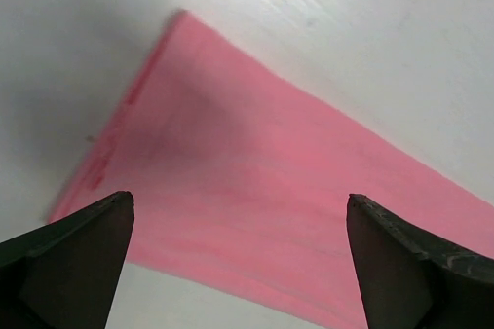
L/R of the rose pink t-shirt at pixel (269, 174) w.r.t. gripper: right
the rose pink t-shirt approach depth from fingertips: 88mm
